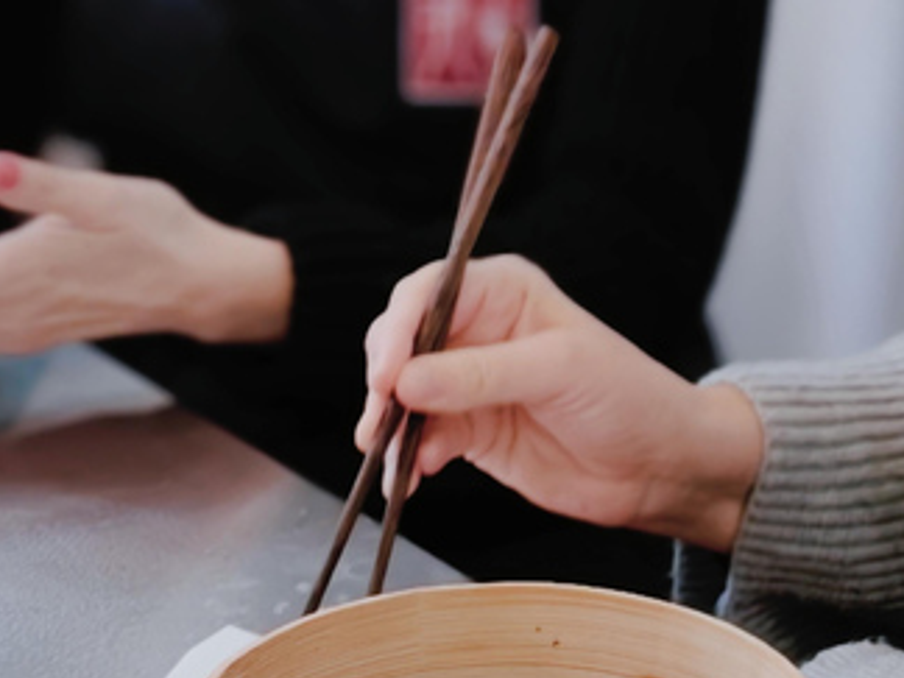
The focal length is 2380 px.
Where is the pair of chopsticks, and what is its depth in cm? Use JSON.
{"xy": [447, 291], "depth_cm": 86.9}
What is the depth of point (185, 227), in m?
1.216
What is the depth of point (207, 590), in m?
0.970
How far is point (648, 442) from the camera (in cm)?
98.8
